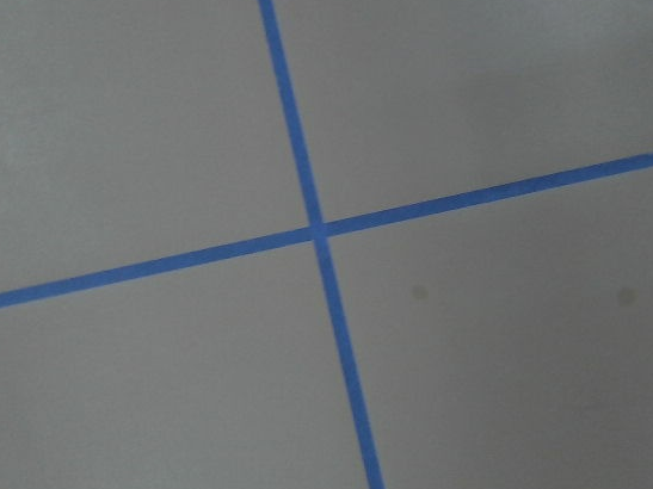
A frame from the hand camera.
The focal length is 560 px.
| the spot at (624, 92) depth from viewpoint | 0.388 m |
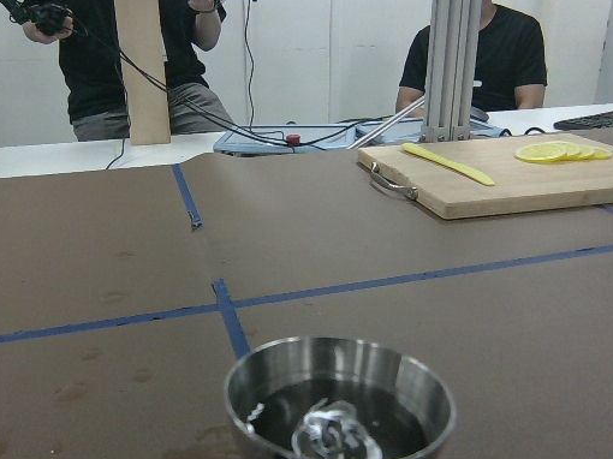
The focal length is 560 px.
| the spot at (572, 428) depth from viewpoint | 0.280 m |
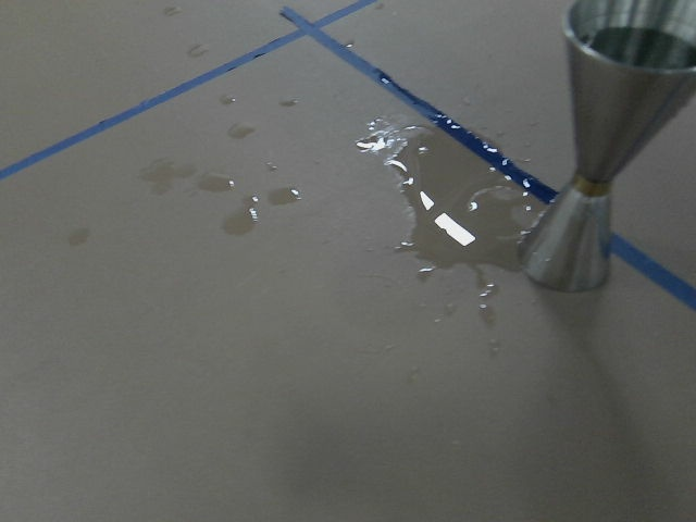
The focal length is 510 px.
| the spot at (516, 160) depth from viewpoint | 0.283 m |
